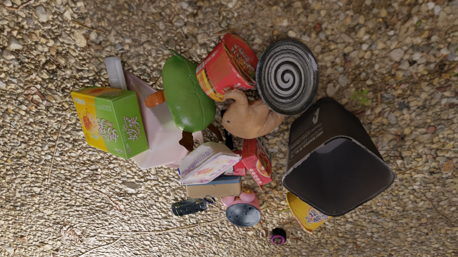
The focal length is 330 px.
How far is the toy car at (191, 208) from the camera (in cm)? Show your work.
Edges: (172, 210), (206, 202)
Real size ≈ 11.9 cm
Size in the image = sqrt((206 - 172)^2 + (210 - 202)^2) = 35 px
Distance from the camera = focal length * real size / size in the image = 330 * 11.9 / 35 = 112.2 cm
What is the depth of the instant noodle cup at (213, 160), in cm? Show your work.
Edges: (179, 183), (228, 148)
Real size ≈ 15.9 cm
Size in the image = sqrt((228 - 179)^2 + (183 - 148)^2) = 60 px
Distance from the camera = focal length * real size / size in the image = 330 * 15.9 / 60 = 87.5 cm
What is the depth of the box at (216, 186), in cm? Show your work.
Edges: (185, 190), (241, 184)
Real size ≈ 17.1 cm
Size in the image = sqrt((241 - 185)^2 + (190 - 184)^2) = 56 px
Distance from the camera = focal length * real size / size in the image = 330 * 17.1 / 56 = 100.8 cm
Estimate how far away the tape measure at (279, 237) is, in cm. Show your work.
Edges: (278, 227), (278, 245)
Real size ≈ 6.0 cm
Size in the image = 245 - 227 = 18 px
Distance from the camera = focal length * real size / size in the image = 330 * 6.0 / 18 = 110.0 cm
